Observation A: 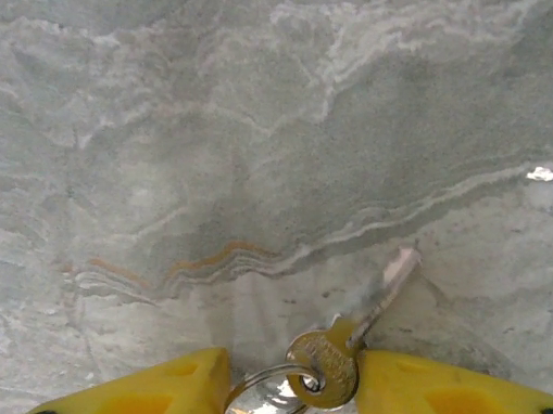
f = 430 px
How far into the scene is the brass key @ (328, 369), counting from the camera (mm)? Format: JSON {"answer_mm": 90}
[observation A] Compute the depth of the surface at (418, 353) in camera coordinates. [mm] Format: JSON {"answer_mm": 88}
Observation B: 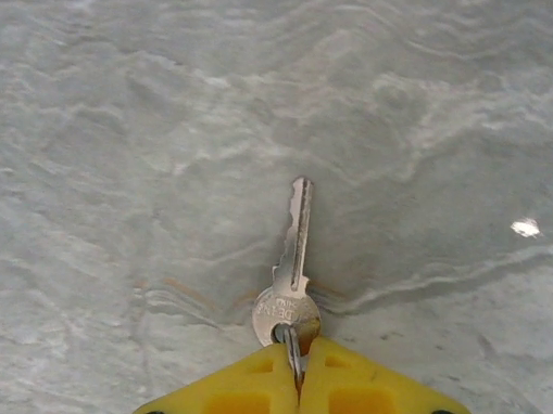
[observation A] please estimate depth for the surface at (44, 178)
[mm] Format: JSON {"answer_mm": 92}
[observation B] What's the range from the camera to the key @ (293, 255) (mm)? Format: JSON {"answer_mm": 93}
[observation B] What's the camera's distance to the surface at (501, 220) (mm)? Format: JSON {"answer_mm": 87}
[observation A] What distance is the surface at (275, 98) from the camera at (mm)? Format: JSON {"answer_mm": 81}
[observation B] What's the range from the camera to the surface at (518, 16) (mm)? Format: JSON {"answer_mm": 81}
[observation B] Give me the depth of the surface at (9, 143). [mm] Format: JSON {"answer_mm": 100}
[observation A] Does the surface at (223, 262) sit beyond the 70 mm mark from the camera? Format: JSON {"answer": true}
